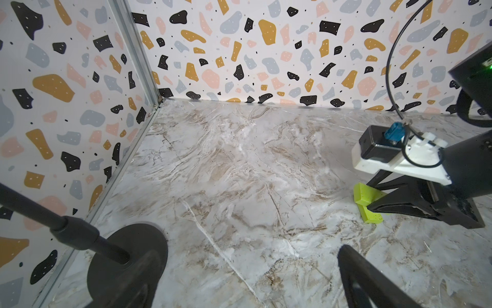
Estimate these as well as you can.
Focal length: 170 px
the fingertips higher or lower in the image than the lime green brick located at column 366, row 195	lower
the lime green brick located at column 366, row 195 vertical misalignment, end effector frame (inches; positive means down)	3
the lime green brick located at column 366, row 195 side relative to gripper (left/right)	right
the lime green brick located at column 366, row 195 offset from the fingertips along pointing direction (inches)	6
